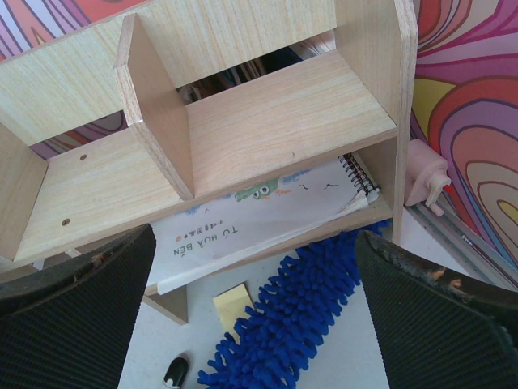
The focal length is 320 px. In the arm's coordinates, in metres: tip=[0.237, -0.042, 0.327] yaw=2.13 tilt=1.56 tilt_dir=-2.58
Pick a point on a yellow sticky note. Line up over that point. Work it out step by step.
Yellow sticky note: at (231, 303)
Where the gripper would land: (332, 374)
Error right in the image ≈ -0.136 m
Error up in the image ≈ 0.099 m
Image right, in the arm's axes = (cos(yaw), sin(yaw)) = (cos(2.13), sin(2.13)) = (-0.531, 0.848)
Image up, in the arm's axes = (-sin(yaw), cos(yaw)) = (-0.848, -0.531)
Move = error right * image right + error up * image up = -0.136 * (-0.531, 0.848) + 0.099 * (-0.848, -0.531) = (-0.012, -0.168) m
Target = tip + move = (0.237, -0.042) + (-0.012, -0.168) = (0.225, -0.210) m
Distance to move = sqrt((-0.012)^2 + (-0.168)^2) = 0.168 m
Already lined up (within 0.02 m)? 0.168 >= 0.02, so no
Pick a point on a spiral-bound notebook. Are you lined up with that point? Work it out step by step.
Spiral-bound notebook: at (202, 239)
Where the gripper would land: (332, 374)
Error right in the image ≈ -0.124 m
Error up in the image ≈ 0.127 m
Image right, in the arm's axes = (cos(yaw), sin(yaw)) = (cos(2.13), sin(2.13)) = (-0.531, 0.848)
Image up, in the arm's axes = (-sin(yaw), cos(yaw)) = (-0.848, -0.531)
Move = error right * image right + error up * image up = -0.124 * (-0.531, 0.848) + 0.127 * (-0.848, -0.531) = (-0.042, -0.173) m
Target = tip + move = (0.237, -0.042) + (-0.042, -0.173) = (0.195, -0.215) m
Distance to move = sqrt((-0.042)^2 + (-0.173)^2) = 0.178 m
Lined up (within 0.02 m)? 0.178 >= 0.02, so no
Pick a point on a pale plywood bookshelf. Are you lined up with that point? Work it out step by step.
Pale plywood bookshelf: at (341, 101)
Where the gripper would land: (332, 374)
Error right in the image ≈ 0.061 m
Error up in the image ≈ 0.177 m
Image right, in the arm's axes = (cos(yaw), sin(yaw)) = (cos(2.13), sin(2.13)) = (-0.531, 0.848)
Image up, in the arm's axes = (-sin(yaw), cos(yaw)) = (-0.848, -0.531)
Move = error right * image right + error up * image up = 0.061 * (-0.531, 0.848) + 0.177 * (-0.848, -0.531) = (-0.182, -0.042) m
Target = tip + move = (0.237, -0.042) + (-0.182, -0.042) = (0.055, -0.084) m
Distance to move = sqrt((-0.182)^2 + (-0.042)^2) = 0.187 m
Lined up (within 0.02 m)? 0.187 >= 0.02, so no
